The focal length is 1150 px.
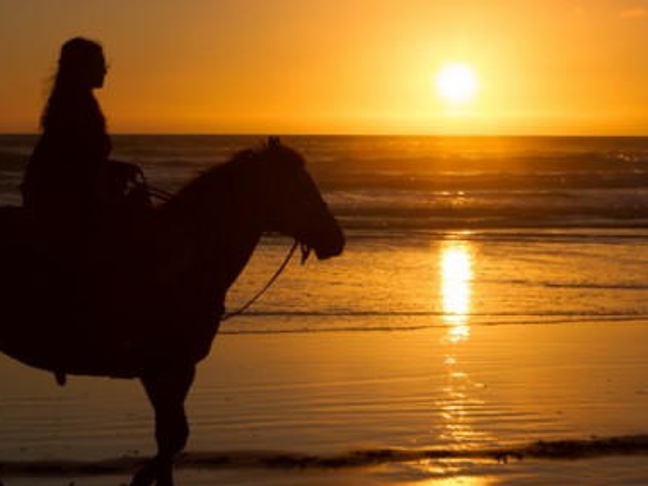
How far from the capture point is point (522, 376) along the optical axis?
971cm

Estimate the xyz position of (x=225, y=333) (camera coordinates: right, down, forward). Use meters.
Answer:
(-1.00, 0.92, 11.67)

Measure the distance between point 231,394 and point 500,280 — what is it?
8.37 meters

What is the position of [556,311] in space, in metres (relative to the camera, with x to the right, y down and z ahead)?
(2.69, 0.79, 13.57)

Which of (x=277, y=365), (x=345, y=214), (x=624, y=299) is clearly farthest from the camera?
(x=345, y=214)

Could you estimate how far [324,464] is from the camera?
6763 millimetres

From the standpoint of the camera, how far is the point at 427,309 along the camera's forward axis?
13507mm

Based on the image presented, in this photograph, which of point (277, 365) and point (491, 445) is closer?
point (491, 445)

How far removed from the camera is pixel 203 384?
29.8ft

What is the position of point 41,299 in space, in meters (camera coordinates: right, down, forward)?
(-1.37, 0.28, 5.52)

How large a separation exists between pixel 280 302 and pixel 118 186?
8152mm

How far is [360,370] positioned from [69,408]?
2700 millimetres

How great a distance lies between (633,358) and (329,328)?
3.08m

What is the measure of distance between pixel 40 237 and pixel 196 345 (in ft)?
3.04

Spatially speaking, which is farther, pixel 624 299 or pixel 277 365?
pixel 624 299

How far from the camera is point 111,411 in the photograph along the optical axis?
803 centimetres

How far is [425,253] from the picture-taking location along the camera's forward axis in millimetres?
20112

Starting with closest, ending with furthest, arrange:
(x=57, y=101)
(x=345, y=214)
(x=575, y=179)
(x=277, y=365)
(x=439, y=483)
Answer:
(x=57, y=101), (x=439, y=483), (x=277, y=365), (x=345, y=214), (x=575, y=179)

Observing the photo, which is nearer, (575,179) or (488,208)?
(488,208)

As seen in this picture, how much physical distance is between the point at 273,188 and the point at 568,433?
10.1 ft

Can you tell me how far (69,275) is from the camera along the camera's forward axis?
5492mm

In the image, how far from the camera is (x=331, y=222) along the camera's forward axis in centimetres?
590

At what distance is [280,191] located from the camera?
19.0 feet
